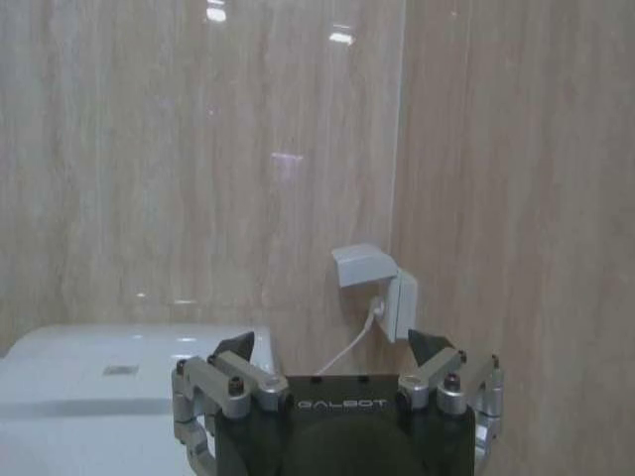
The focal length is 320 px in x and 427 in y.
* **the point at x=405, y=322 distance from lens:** 0.593 metres
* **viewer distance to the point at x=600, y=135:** 0.281 metres
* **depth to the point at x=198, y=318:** 0.678 metres
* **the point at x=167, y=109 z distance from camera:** 0.632 metres
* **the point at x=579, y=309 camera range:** 0.292 metres
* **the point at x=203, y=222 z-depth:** 0.663 metres
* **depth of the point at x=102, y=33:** 0.617 metres
